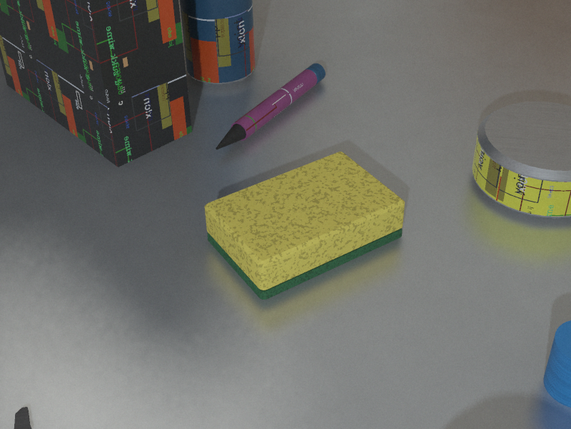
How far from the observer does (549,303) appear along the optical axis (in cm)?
44.0

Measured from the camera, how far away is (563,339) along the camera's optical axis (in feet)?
1.247

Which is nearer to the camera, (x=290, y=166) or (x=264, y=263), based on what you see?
(x=264, y=263)

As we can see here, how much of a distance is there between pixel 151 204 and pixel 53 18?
0.131 m

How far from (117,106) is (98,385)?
0.630ft

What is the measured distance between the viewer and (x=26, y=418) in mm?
384

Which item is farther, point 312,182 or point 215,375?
point 312,182

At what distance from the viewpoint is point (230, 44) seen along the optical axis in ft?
1.978

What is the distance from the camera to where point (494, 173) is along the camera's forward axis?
0.495 meters

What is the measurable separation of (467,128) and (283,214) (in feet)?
0.596

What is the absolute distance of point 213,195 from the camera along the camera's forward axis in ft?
1.704

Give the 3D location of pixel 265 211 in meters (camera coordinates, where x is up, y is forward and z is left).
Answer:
(0.001, 0.462, 0.011)

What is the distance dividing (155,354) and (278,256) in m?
0.080

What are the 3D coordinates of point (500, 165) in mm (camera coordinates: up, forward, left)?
(29, 488, -127)

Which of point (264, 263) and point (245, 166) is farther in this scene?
point (245, 166)

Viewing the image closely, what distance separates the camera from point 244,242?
1.448 feet

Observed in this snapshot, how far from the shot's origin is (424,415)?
0.384 m

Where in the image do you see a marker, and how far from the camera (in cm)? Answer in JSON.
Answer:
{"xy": [273, 105], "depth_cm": 58.0}
